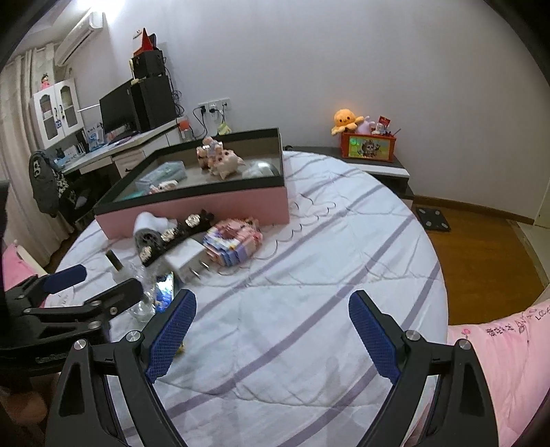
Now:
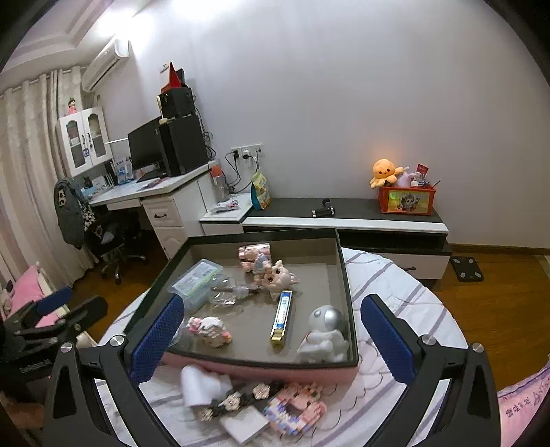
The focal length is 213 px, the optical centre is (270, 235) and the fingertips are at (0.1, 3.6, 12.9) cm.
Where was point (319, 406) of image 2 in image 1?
[254, 231]
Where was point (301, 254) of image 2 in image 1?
[252, 154]
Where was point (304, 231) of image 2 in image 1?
[252, 132]
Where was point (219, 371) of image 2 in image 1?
[168, 216]
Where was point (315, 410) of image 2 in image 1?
[249, 231]
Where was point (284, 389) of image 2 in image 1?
[221, 221]
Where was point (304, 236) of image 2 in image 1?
[252, 135]
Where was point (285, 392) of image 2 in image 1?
[222, 222]
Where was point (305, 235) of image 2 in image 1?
[253, 135]
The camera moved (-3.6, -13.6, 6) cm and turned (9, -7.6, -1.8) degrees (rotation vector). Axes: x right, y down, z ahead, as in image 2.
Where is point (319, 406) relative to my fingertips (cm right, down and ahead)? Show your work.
Match in image 1: (254, 231)
Lens distortion: too large to triangulate
Estimated depth ≈ 15.2 cm
Right of the camera ≈ 4.7 cm
Down from the camera ≈ 16.5 cm
From the fingertips = (right, down, depth) - fingertips = (4.7, 16.5, 15.2) - (0.1, 3.6, 12.9) = (4.6, 12.9, 2.3) cm
Between the fingers? no
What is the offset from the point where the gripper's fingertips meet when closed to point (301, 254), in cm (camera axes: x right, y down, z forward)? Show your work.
Match in image 1: (252, 154)
Lens distortion: too large to triangulate
Estimated depth ≈ 36.8 cm
Right of the camera = (x - centre x) × depth / focal length = (301 - 270) × 36.8 / 213 = 5.4 cm
Down from the camera = (y - centre y) × depth / focal length = (254 - 235) × 36.8 / 213 = 3.3 cm
From the fingertips = (right, down, depth) - fingertips = (5.4, 3.3, 36.8) - (0.1, 3.6, 12.9) = (5.3, -0.3, 23.9) cm
Between the fingers? no
